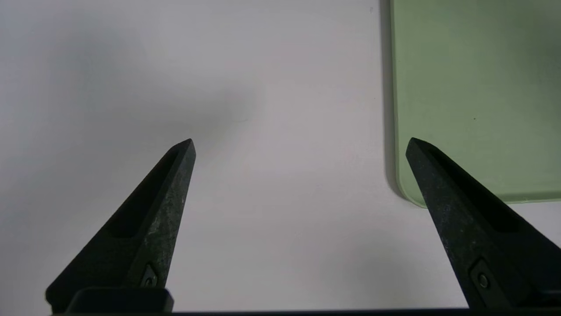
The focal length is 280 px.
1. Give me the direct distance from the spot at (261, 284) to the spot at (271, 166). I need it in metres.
approx 0.120 m
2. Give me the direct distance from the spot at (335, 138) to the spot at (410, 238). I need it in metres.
approx 0.129 m
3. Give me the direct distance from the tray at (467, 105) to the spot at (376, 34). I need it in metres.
approx 0.119 m
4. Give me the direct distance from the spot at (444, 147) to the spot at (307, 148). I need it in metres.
approx 0.142 m
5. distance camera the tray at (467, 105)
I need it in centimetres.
The camera is 28.8 cm from the tray at (467, 105).
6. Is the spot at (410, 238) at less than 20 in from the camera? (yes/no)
Yes.
